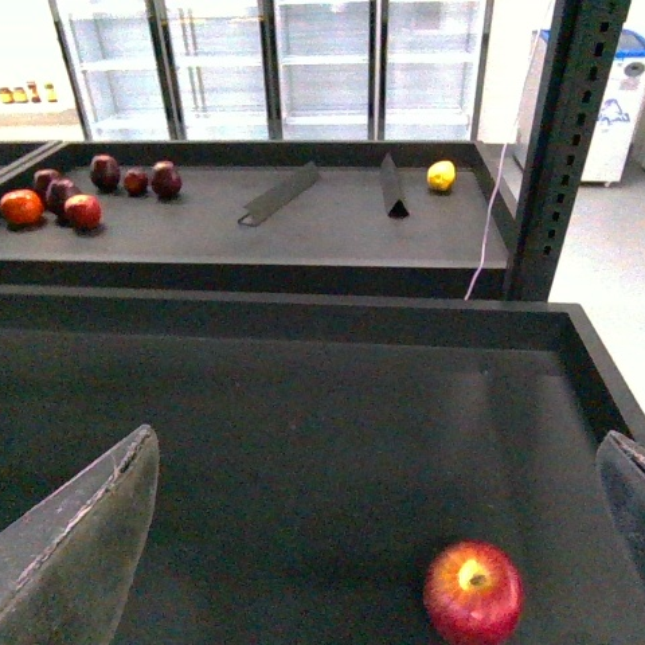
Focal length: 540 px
If you want to line up with the apple, is it a left or a right move?
Answer:
Pretty sure it's right.
Along the gripper's pointing direction, how far is the fingertip plane from the apple? (Unit: cm)
Answer:
18.3 centimeters.
